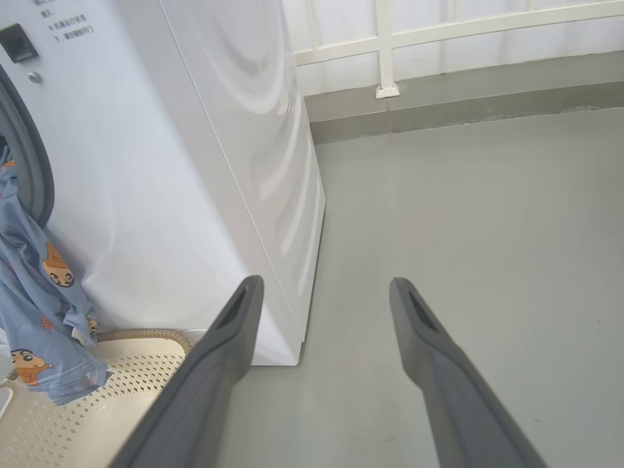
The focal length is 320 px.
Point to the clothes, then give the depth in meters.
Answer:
(11,259), 0.323 meters

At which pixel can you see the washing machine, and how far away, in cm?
[160,162], 23.3 cm

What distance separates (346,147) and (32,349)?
0.758m

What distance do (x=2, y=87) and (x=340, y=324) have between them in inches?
17.79

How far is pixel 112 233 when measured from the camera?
0.969 ft

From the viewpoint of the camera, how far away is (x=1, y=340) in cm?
51.1

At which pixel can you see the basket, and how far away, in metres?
(116, 403), 0.489 metres

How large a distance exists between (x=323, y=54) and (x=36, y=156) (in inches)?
29.88

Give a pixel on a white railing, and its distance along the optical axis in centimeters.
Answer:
(385, 49), 82.9 centimeters

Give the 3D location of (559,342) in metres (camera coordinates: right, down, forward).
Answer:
(0.310, 0.135, 0.386)

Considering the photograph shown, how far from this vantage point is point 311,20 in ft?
2.643

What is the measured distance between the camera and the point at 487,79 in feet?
2.767

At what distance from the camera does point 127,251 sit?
31.2cm

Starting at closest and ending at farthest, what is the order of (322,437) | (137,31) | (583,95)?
(137,31) → (322,437) → (583,95)

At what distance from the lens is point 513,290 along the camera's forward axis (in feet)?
1.486

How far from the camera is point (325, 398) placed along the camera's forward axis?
0.415 m

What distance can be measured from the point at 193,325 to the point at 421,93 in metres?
0.826

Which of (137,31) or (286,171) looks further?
(286,171)

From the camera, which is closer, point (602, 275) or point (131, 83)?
point (131, 83)

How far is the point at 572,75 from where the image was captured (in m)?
0.752

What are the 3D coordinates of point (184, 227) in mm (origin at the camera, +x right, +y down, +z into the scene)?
(-109, -6, 277)
